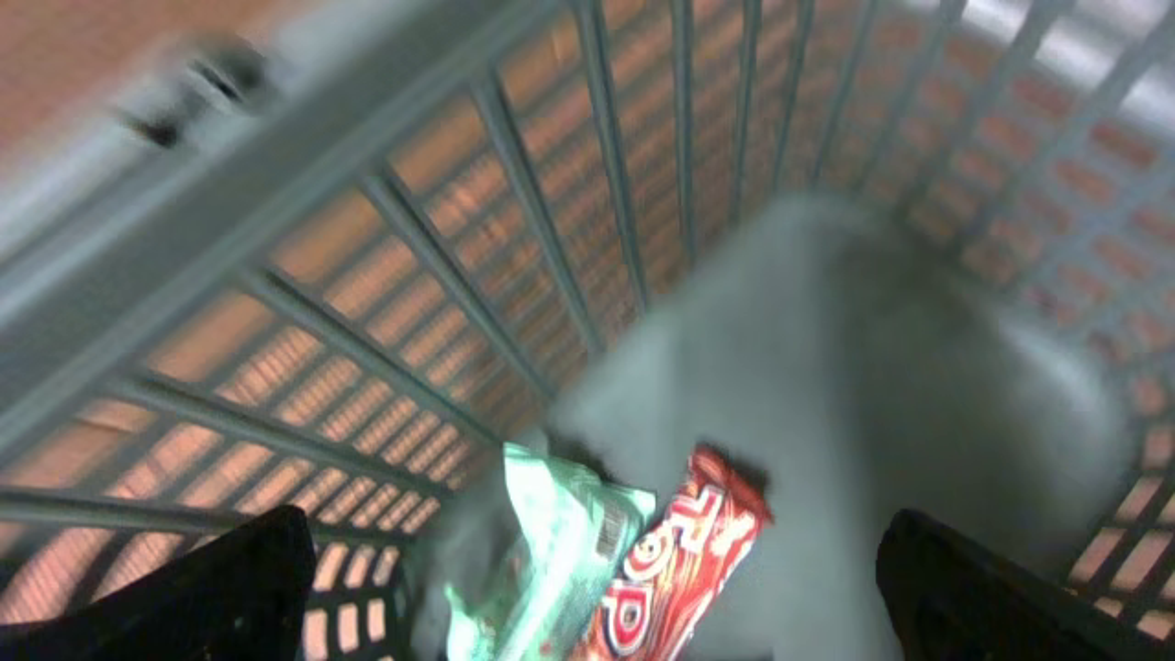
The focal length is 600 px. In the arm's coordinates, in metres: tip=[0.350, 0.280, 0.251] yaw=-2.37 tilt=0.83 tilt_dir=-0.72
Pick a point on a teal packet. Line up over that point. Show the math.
Teal packet: at (584, 516)
Spot straight below the gripper: (623, 558)
Offset right in the picture: about -0.018 m
Offset up in the picture: about 0.019 m
Picture right, in the arm's axes = (cos(yaw), sin(yaw)) = (cos(-2.37), sin(-2.37)) = (-0.717, -0.697)
Picture up, in the arm's axes = (-sin(yaw), cos(yaw)) = (0.697, -0.717)
Move = offset right * picture right + offset up * picture up = -0.018 * (-0.717, -0.697) + 0.019 * (0.697, -0.717) = (0.026, -0.001) m
Target = tip + move = (0.350, 0.280) + (0.026, -0.001) = (0.376, 0.279) m
Length of the move = sqrt(0.026^2 + (-0.001)^2) = 0.026 m
Lined up before the move (within 0.02 m)? 0.026 >= 0.02, so no
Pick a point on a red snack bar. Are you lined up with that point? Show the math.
Red snack bar: at (687, 553)
Spot straight below the gripper: (623, 558)
Offset right in the picture: about 0.030 m
Offset up in the picture: about 0.003 m
Picture right, in the arm's axes = (cos(yaw), sin(yaw)) = (cos(-2.37), sin(-2.37)) = (-0.717, -0.697)
Picture up, in the arm's axes = (-sin(yaw), cos(yaw)) = (0.697, -0.717)
Move = offset right * picture right + offset up * picture up = 0.030 * (-0.717, -0.697) + 0.003 * (0.697, -0.717) = (-0.019, -0.023) m
Target = tip + move = (0.350, 0.280) + (-0.019, -0.023) = (0.331, 0.257) m
Length of the move = sqrt((-0.019)^2 + (-0.023)^2) = 0.030 m
Lined up (within 0.02 m)? 0.030 >= 0.02, so no
